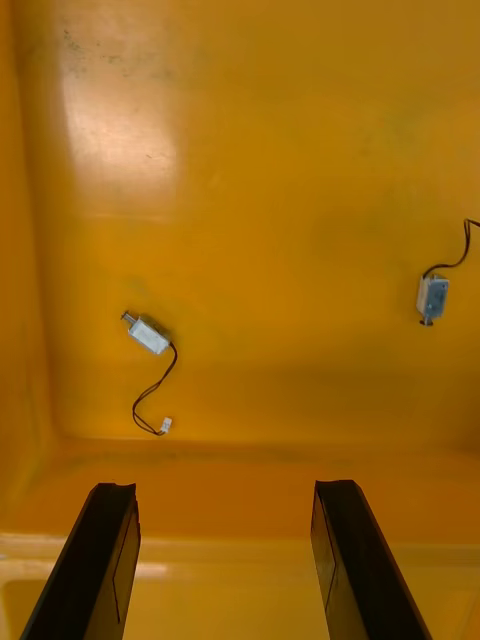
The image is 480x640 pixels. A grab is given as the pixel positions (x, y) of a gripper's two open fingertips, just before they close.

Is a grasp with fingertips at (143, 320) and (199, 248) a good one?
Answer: No

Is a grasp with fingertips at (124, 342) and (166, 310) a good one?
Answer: Yes

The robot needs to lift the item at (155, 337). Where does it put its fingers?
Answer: [[127, 349], [165, 306]]

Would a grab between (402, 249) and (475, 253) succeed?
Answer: No

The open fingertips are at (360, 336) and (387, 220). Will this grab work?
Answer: No

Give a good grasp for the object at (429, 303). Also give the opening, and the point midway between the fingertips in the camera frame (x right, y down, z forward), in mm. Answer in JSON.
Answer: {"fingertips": [[396, 299], [454, 298]], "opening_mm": 33, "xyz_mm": [106, -6, 212]}

